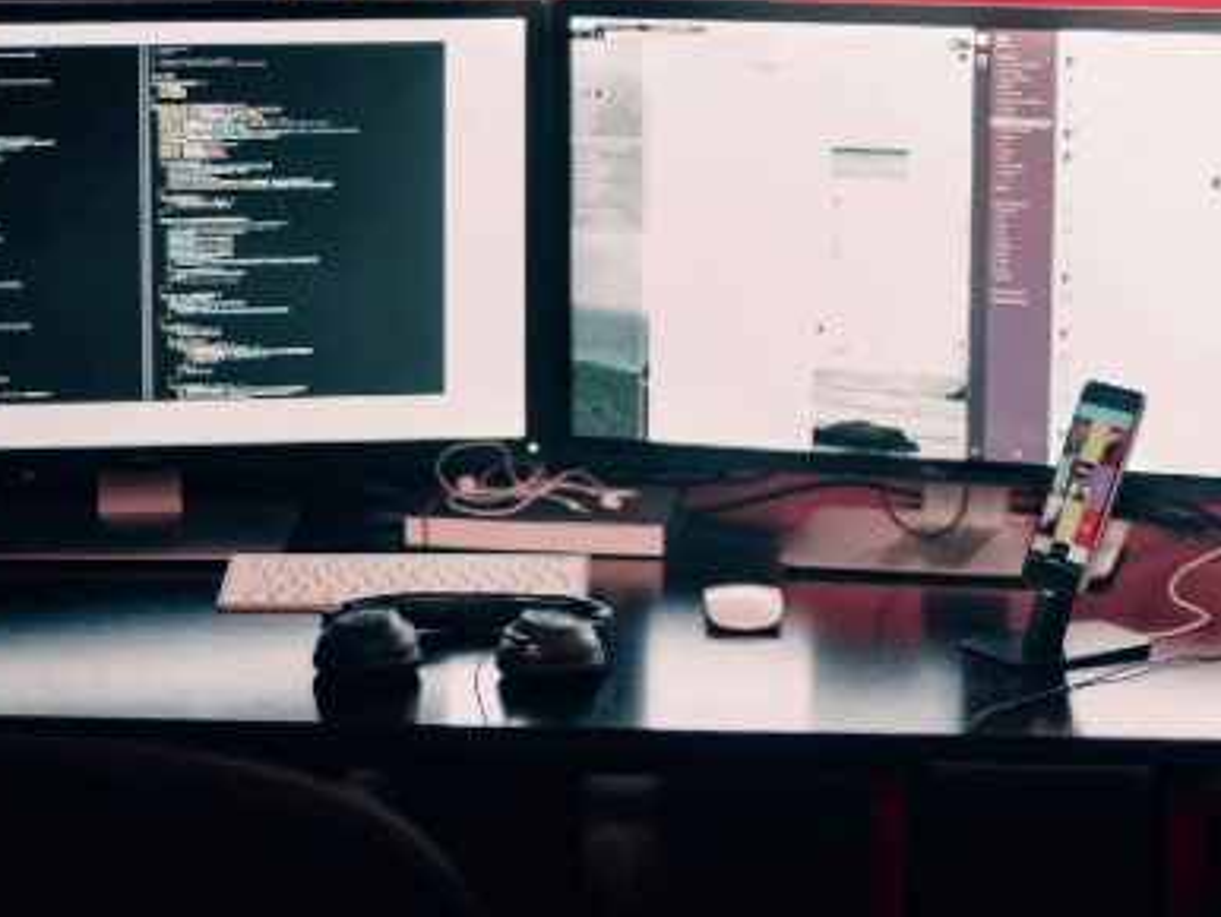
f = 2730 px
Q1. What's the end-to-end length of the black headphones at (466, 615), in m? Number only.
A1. 0.20

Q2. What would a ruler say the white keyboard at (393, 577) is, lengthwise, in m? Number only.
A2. 0.27

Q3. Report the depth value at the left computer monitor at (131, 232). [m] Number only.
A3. 2.13

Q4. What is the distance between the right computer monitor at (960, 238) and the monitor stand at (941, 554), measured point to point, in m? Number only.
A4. 0.25

